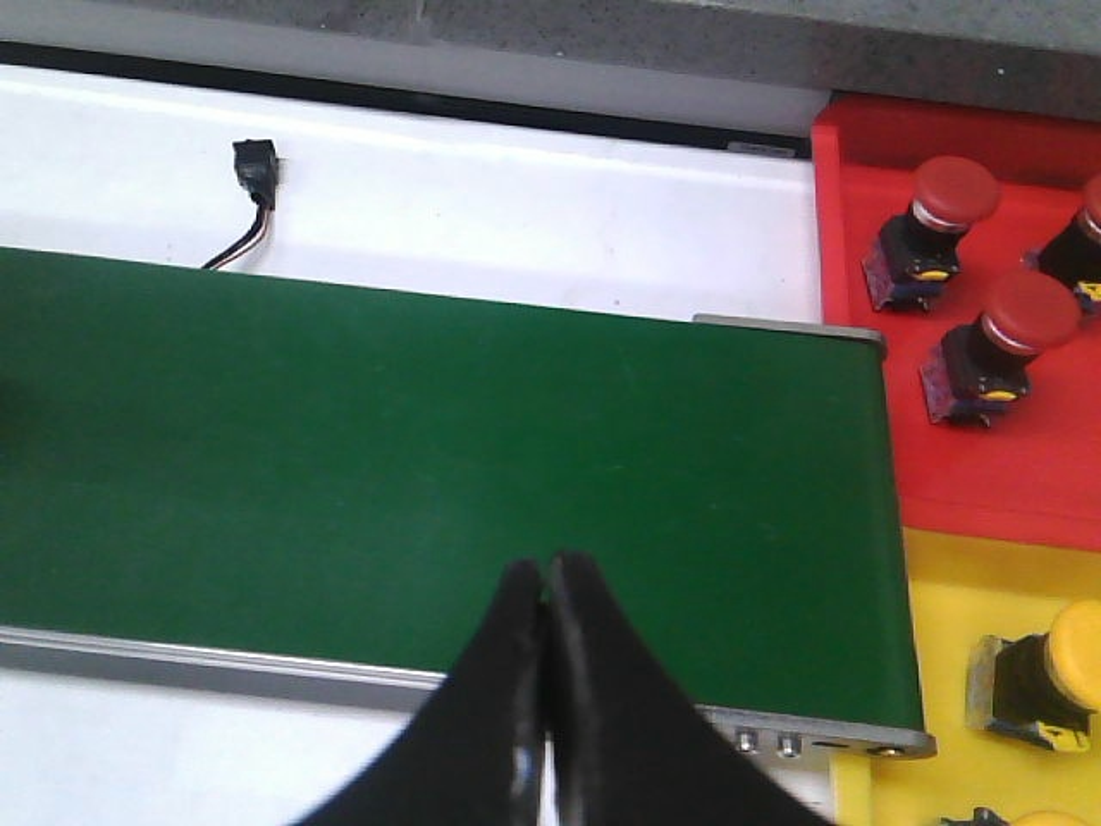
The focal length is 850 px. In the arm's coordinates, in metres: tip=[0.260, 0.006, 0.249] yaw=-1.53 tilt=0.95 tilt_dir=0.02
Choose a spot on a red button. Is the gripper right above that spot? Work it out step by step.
Red button: at (957, 190)
Spot straight below the gripper: (554, 808)
Offset right in the picture ≈ 0.180 m
Offset up in the picture ≈ 0.240 m
Picture right, in the arm's axes = (cos(yaw), sin(yaw)) = (cos(-1.53), sin(-1.53)) = (0.041, -0.999)
Picture up, in the arm's axes = (-sin(yaw), cos(yaw)) = (0.999, 0.041)
Move = offset right × picture right + offset up × picture up = 0.180 × (0.041, -0.999) + 0.240 × (0.999, 0.041) = (0.247, -0.170) m
New position = tip + move = (0.260, 0.006) + (0.247, -0.170) = (0.507, -0.164) m
Length of the move = √(0.247² + (-0.170)²) = 0.300 m
Lined up (within 0.02 m)? 0.300 ≥ 0.02, so no
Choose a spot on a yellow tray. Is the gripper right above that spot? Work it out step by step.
Yellow tray: at (972, 585)
Spot straight below the gripper: (554, 808)
Offset right in the picture ≈ 0.178 m
Offset up in the picture ≈ 0.092 m
Picture right, in the arm's axes = (cos(yaw), sin(yaw)) = (cos(-1.53), sin(-1.53)) = (0.041, -0.999)
Picture up, in the arm's axes = (-sin(yaw), cos(yaw)) = (0.999, 0.041)
Move = offset right × picture right + offset up × picture up = 0.178 × (0.041, -0.999) + 0.092 × (0.999, 0.041) = (0.099, -0.174) m
New position = tip + move = (0.260, 0.006) + (0.099, -0.174) = (0.359, -0.168) m
Length of the move = √(0.099² + (-0.174)²) = 0.200 m
Lined up (within 0.02 m)? 0.200 ≥ 0.02, so no
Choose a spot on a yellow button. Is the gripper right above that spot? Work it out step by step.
Yellow button: at (1076, 628)
Spot straight below the gripper: (554, 808)
Offset right in the picture ≈ 0.171 m
Offset up in the picture ≈ 0.051 m
Picture right, in the arm's axes = (cos(yaw), sin(yaw)) = (cos(-1.53), sin(-1.53)) = (0.041, -0.999)
Picture up, in the arm's axes = (-sin(yaw), cos(yaw)) = (0.999, 0.041)
Move = offset right × picture right + offset up × picture up = 0.171 × (0.041, -0.999) + 0.051 × (0.999, 0.041) = (0.058, -0.169) m
New position = tip + move = (0.260, 0.006) + (0.058, -0.169) = (0.318, -0.163) m
Length of the move = √(0.058² + (-0.169)²) = 0.179 m
Lined up (within 0.02 m)? 0.179 ≥ 0.02, so no
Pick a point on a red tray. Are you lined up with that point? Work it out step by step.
Red tray: at (1019, 480)
Spot straight below the gripper: (554, 808)
Offset right in the picture ≈ 0.213 m
Offset up in the picture ≈ 0.140 m
Picture right, in the arm's axes = (cos(yaw), sin(yaw)) = (cos(-1.53), sin(-1.53)) = (0.041, -0.999)
Picture up, in the arm's axes = (-sin(yaw), cos(yaw)) = (0.999, 0.041)
Move = offset right × picture right + offset up × picture up = 0.213 × (0.041, -0.999) + 0.140 × (0.999, 0.041) = (0.149, -0.207) m
New position = tip + move = (0.260, 0.006) + (0.149, -0.207) = (0.409, -0.201) m
Length of the move = √(0.149² + (-0.207)²) = 0.255 m
Lined up (within 0.02 m)? 0.255 ≥ 0.02, so no
